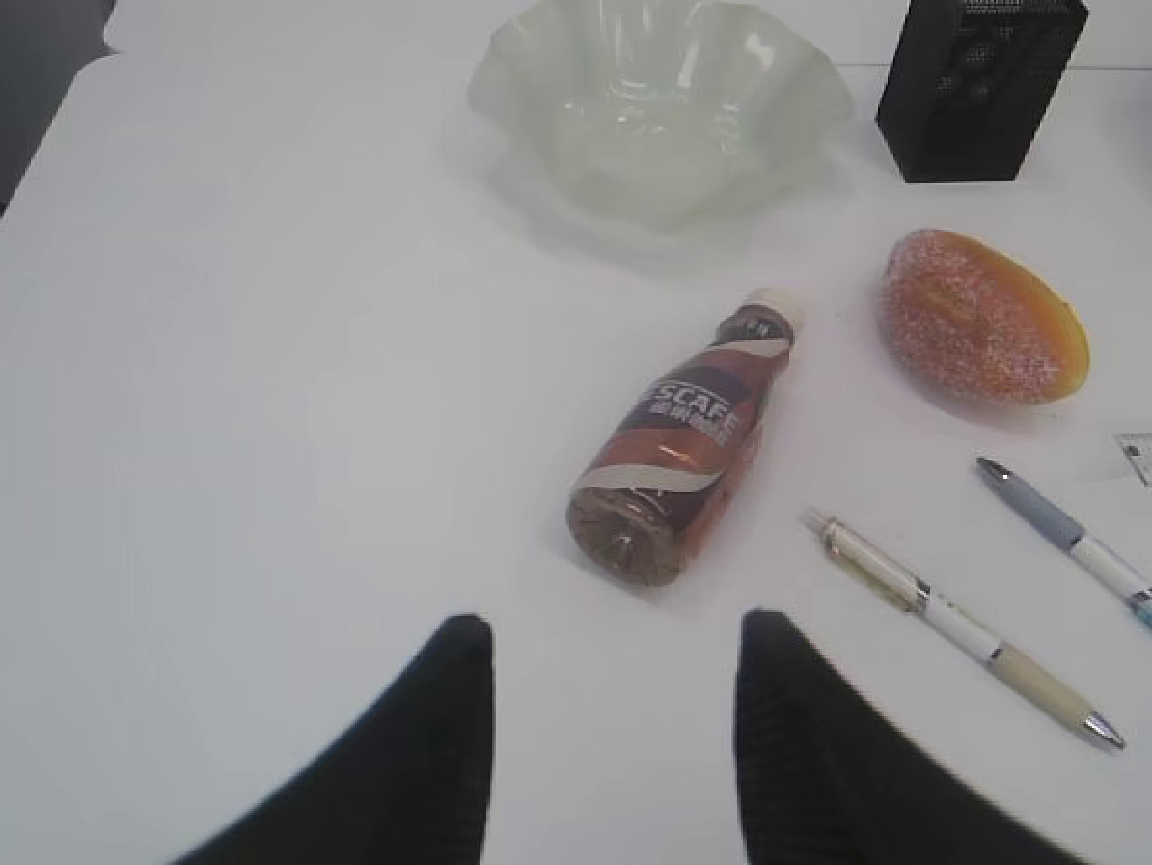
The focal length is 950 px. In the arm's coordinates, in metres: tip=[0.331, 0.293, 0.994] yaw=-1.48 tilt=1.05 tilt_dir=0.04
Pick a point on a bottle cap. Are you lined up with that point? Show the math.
Bottle cap: at (782, 300)
Spot straight below the gripper: below the picture
Error right in the picture ~ 0.103 m
Error up in the picture ~ 0.294 m
Picture right, in the arm's axes = (cos(yaw), sin(yaw)) = (cos(-1.48), sin(-1.48)) = (0.091, -0.996)
Picture up, in the arm's axes = (-sin(yaw), cos(yaw)) = (0.996, 0.091)
Move = error right * picture right + error up * picture up = 0.103 * (0.091, -0.996) + 0.294 * (0.996, 0.091) = (0.302, -0.076) m
Target = tip + move = (0.331, 0.293) + (0.302, -0.076) = (0.633, 0.217) m
Distance to move = sqrt(0.302**2 + (-0.076)**2) = 0.311 m
Lined up (within 0.02 m)? 0.311 >= 0.02, so no
